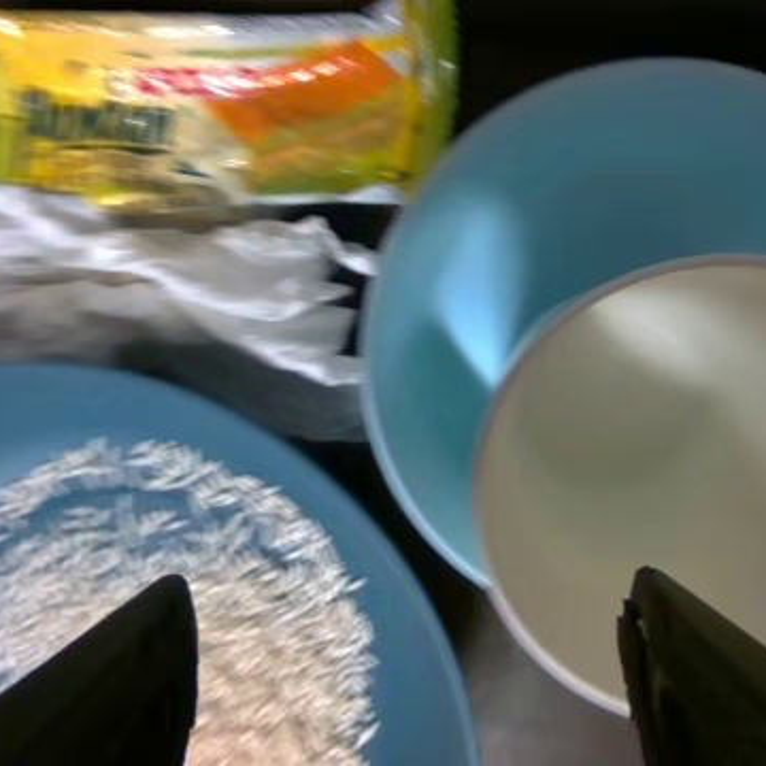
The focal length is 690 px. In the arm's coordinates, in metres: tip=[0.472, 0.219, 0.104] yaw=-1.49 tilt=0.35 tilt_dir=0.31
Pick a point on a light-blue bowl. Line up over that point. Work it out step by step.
Light-blue bowl: pixel (656, 160)
Spot straight below the gripper: (420, 516)
Gap right in the picture ≈ 0.050 m
Gap up in the picture ≈ 0.078 m
Picture right, in the arm's axes = (cos(yaw), sin(yaw)) = (cos(-1.49), sin(-1.49)) = (0.081, -0.997)
Picture up, in the arm's axes = (-sin(yaw), cos(yaw)) = (0.997, 0.081)
Move = gap right · picture right + gap up · picture up = 0.050 · (0.081, -0.997) + 0.078 · (0.997, 0.081) = (0.082, -0.044) m
Target = tip + move = (0.472, 0.219) + (0.082, -0.044) = (0.554, 0.175) m
Distance to move = √(0.082² + (-0.044)²) = 0.093 m
Lined up before moving (within 0.02 m)? 0.093 ≥ 0.02, so no
